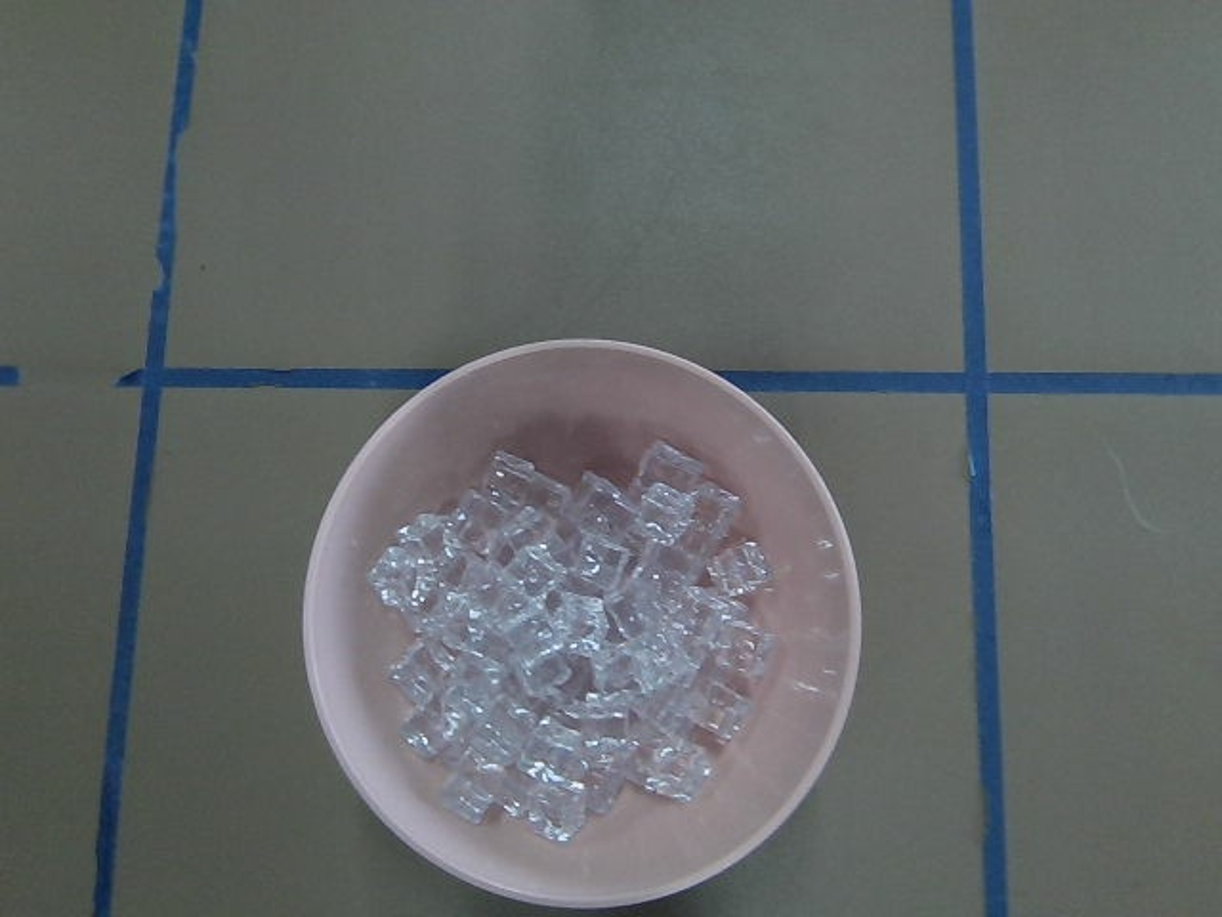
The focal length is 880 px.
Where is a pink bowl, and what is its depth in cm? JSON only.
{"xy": [575, 405], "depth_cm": 37.4}
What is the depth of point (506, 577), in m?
0.369
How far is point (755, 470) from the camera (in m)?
0.357
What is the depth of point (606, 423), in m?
0.384
